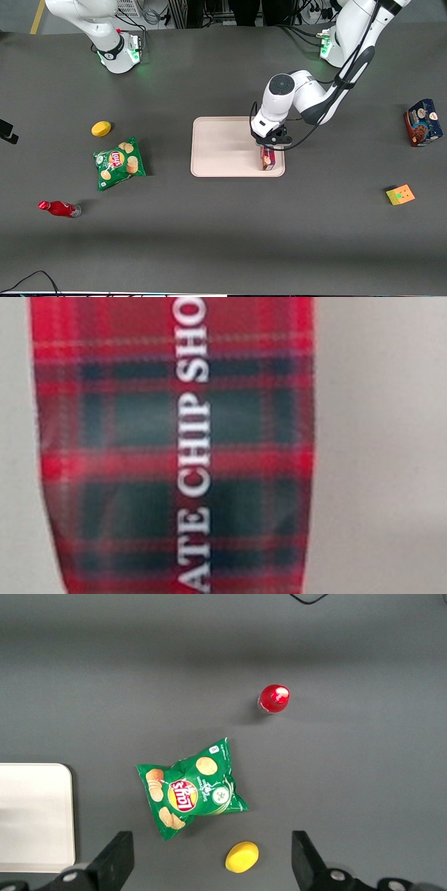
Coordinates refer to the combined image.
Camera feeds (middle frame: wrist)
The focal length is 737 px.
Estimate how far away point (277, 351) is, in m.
0.098
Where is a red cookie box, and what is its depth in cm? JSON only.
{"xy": [175, 458], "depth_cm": 9.9}
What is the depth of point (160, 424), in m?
0.099
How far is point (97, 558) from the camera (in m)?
0.100
